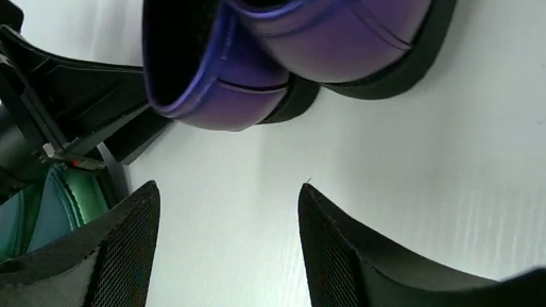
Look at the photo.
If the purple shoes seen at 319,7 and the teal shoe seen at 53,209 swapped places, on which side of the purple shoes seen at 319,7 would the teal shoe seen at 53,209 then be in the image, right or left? right
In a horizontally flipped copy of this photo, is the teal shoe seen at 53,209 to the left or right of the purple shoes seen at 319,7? right
